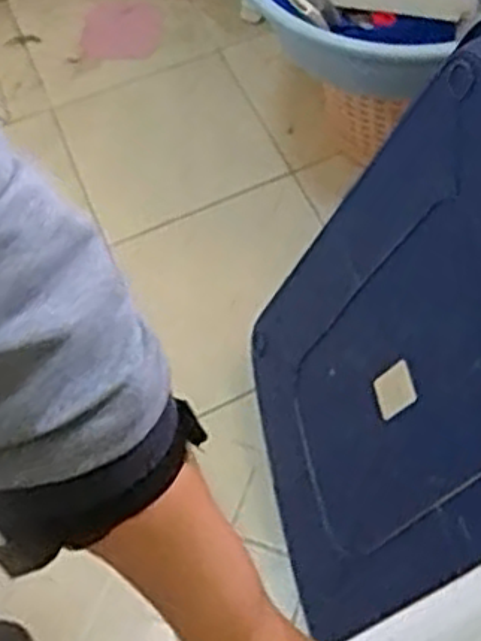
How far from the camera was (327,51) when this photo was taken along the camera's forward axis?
3.588 ft

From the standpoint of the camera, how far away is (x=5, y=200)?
1.033ft

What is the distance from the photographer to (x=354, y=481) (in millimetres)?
976

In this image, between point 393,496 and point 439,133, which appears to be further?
point 393,496

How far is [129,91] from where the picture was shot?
5.751 feet

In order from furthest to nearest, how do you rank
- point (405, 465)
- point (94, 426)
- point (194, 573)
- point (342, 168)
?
point (342, 168)
point (405, 465)
point (194, 573)
point (94, 426)

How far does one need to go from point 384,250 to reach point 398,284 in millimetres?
49

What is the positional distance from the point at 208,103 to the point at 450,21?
60.9 centimetres

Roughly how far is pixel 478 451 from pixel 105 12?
1412 mm

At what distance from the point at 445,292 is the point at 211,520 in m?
0.483

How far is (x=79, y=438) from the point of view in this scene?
1.143 feet

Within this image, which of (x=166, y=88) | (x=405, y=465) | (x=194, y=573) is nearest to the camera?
(x=194, y=573)

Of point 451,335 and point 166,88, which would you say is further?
point 166,88

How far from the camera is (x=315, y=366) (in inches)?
41.91

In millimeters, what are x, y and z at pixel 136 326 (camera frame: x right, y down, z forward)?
(-39, 1, 357)

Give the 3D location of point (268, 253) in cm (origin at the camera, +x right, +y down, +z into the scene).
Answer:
(4.8, -11.7, 153.2)

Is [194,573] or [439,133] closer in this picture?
[194,573]

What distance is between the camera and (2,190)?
0.315 metres

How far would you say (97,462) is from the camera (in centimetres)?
35.7

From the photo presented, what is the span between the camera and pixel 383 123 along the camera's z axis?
1.447m

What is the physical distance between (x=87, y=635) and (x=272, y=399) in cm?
33.6

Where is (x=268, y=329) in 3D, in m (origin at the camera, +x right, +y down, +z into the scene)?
(0.039, 0.009, 1.215)

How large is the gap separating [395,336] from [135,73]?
41.81 inches
